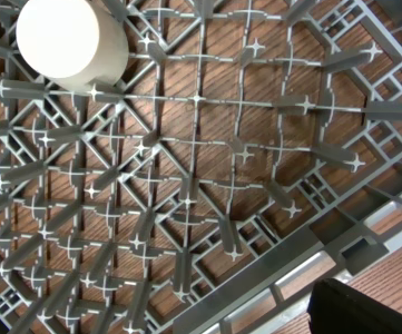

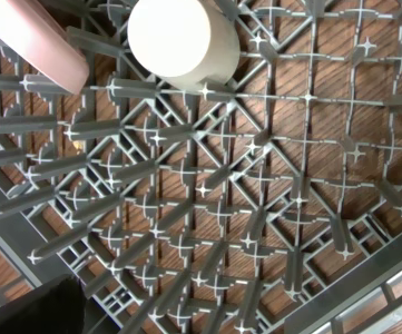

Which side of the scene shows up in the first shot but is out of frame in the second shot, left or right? right
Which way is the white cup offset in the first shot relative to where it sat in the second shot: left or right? left
